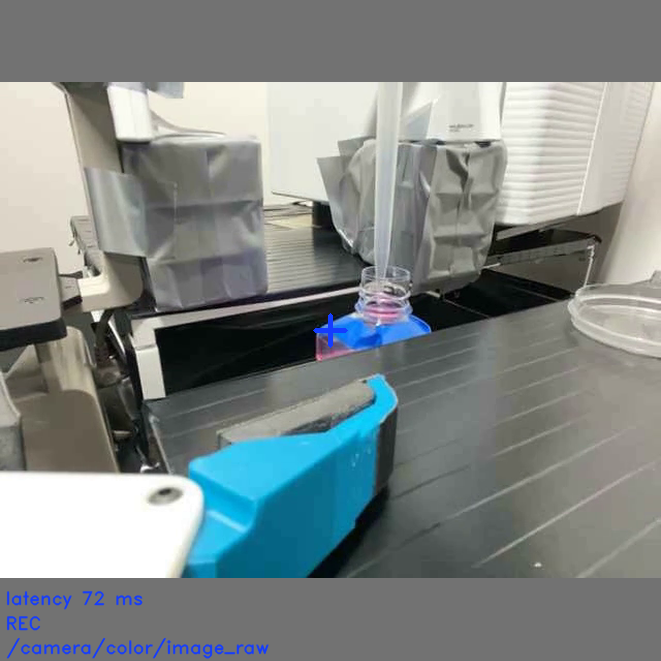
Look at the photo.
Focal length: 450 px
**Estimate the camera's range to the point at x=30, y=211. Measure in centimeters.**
Approximately 86.1 cm

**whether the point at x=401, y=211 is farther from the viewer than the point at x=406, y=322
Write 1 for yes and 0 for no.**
1

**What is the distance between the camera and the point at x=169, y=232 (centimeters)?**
Approximately 30.5 cm

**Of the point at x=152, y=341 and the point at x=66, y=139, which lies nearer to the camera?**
The point at x=152, y=341

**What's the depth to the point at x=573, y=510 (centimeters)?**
Approximately 15.9 cm

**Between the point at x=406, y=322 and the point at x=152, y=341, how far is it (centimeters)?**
Approximately 18.2 cm

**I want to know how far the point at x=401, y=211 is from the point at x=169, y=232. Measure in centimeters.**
Approximately 19.8 cm

